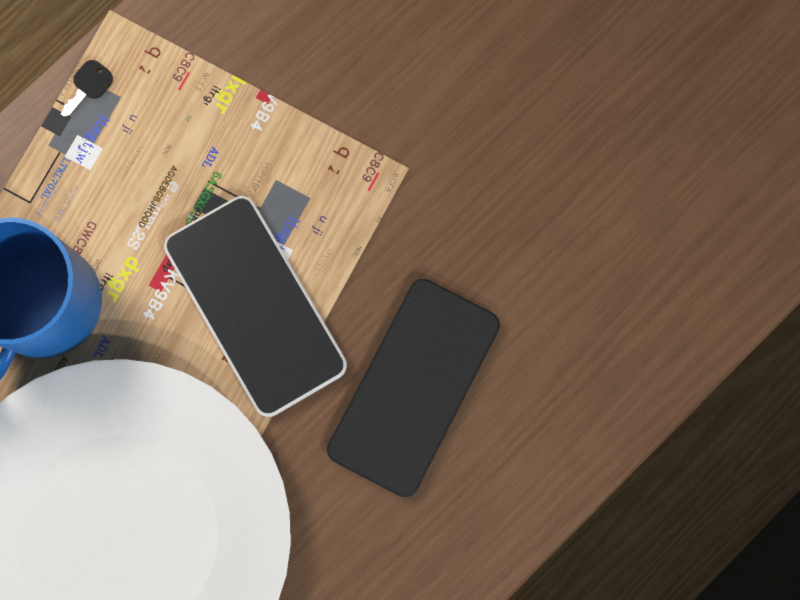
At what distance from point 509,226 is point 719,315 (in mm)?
167

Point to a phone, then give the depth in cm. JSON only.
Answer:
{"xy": [413, 388], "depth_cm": 100.7}

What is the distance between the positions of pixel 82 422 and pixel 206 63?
28.0 centimetres

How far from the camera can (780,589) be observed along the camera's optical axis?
1.455 meters

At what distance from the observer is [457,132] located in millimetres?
1042

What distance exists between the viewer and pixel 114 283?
1021 millimetres

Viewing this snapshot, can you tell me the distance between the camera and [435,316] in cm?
101.4

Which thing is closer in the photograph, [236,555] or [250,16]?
[236,555]

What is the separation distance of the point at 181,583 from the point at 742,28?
582 millimetres

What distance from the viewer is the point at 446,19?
3.456ft

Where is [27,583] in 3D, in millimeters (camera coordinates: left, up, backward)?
(262, -200, -986)

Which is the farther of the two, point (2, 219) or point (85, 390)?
point (85, 390)

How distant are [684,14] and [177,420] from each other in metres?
0.483

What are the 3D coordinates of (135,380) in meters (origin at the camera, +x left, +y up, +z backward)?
(0.187, -0.057, -0.993)

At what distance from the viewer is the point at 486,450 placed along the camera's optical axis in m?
1.010

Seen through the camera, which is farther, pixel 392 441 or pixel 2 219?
pixel 392 441

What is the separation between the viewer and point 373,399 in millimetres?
1005

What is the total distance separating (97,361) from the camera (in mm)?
990
